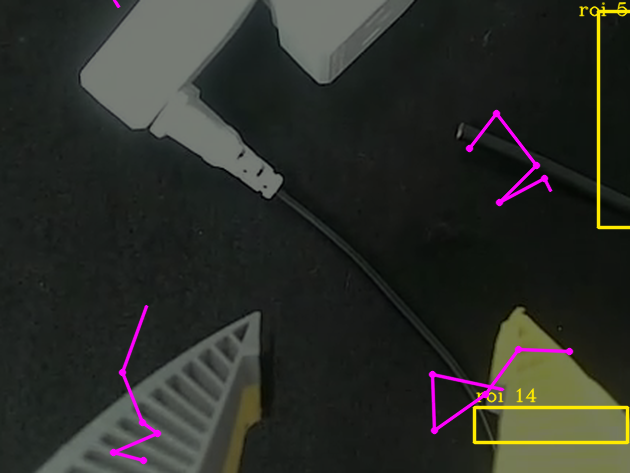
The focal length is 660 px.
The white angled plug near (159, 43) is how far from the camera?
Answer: About 0.164 meters
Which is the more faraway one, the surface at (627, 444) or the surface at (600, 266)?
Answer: The surface at (600, 266)
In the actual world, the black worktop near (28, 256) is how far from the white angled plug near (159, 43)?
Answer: About 0.075 meters
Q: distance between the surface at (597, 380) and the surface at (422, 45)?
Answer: About 0.112 meters
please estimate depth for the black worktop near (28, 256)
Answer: About 0.191 meters
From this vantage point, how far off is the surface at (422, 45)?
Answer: About 0.197 meters
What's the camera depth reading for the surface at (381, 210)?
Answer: About 0.196 meters
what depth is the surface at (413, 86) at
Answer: About 0.197 meters
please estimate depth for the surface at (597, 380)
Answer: About 0.200 meters
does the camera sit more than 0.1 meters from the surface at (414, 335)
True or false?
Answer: True
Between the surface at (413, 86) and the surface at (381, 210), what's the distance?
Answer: About 0.038 meters
